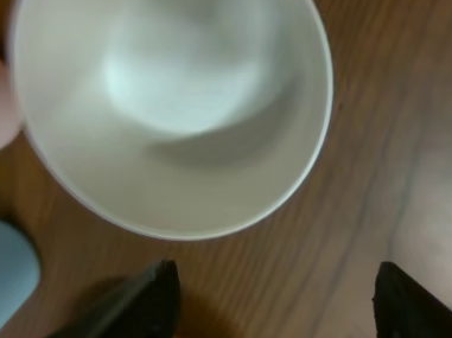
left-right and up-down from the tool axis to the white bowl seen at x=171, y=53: 47 mm left, then 38 mm up
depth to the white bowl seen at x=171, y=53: 178 mm
